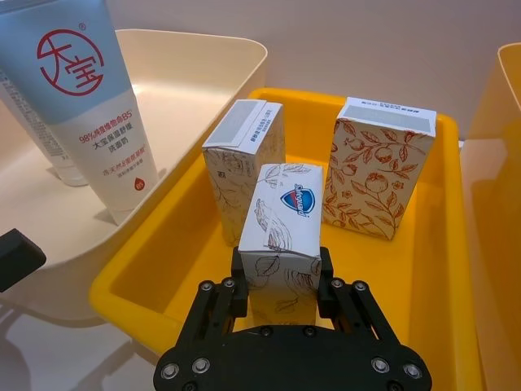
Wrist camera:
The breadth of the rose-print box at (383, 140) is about 6 cm.
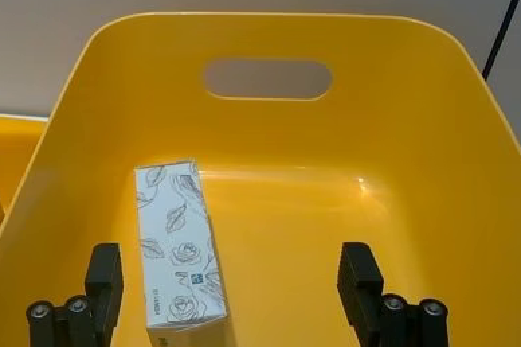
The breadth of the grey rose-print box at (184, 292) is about 3 cm.
